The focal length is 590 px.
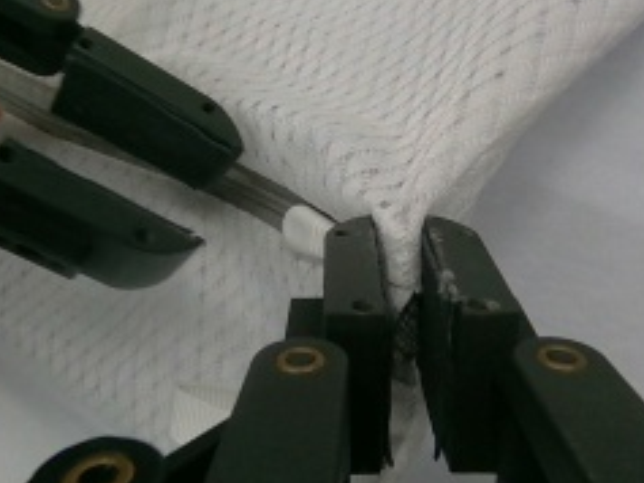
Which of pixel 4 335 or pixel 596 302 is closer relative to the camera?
pixel 596 302

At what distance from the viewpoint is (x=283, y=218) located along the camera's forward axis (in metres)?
0.139

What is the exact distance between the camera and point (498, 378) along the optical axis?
0.074m

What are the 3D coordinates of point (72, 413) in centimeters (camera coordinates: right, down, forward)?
(-7.0, 4.8, 16.9)

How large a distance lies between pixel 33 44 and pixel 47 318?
0.267ft

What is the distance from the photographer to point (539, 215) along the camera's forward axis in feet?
0.471

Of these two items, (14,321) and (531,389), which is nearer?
(531,389)

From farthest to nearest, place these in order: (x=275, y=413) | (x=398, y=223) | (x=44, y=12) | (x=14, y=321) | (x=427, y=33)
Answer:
(x=14, y=321) > (x=427, y=33) > (x=44, y=12) > (x=398, y=223) > (x=275, y=413)

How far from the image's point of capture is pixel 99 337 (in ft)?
0.554

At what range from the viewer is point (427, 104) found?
0.136m

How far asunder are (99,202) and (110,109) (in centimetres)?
2.3

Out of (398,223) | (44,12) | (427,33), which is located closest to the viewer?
(398,223)

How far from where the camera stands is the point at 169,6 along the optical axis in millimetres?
197

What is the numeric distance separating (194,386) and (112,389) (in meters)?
0.028

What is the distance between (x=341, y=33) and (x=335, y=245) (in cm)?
9.9

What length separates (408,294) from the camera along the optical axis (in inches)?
3.89

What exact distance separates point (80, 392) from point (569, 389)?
0.472 feet

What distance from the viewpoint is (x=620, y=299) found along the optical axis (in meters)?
0.131

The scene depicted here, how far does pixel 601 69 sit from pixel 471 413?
0.373 ft

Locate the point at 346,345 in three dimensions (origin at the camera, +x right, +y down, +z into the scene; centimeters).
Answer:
(0.3, 1.4, 7.6)

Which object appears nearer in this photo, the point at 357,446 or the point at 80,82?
the point at 357,446

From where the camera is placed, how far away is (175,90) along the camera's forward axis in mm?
124

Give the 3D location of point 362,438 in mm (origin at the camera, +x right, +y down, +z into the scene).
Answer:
(6, 26, 78)
